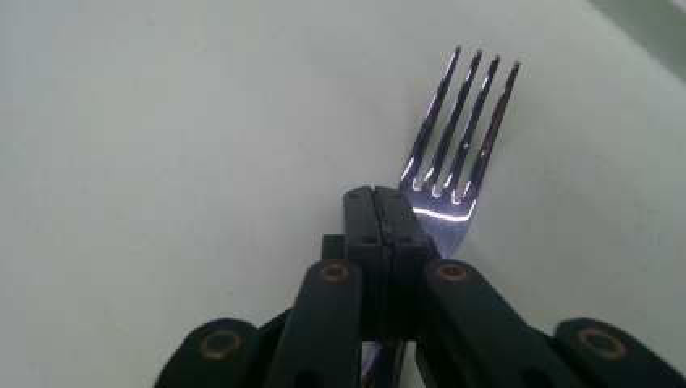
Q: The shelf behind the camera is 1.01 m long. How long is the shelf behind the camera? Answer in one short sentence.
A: The shelf behind the camera is 1.01 m long.
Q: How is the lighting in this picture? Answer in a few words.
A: Dim and slightly shadowed
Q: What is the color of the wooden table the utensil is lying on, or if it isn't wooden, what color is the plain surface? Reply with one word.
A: White
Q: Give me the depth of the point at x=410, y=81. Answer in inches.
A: 4.8
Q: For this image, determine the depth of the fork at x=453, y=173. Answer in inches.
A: 4.5
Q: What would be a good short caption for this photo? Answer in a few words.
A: Robot gripper over a metal fork
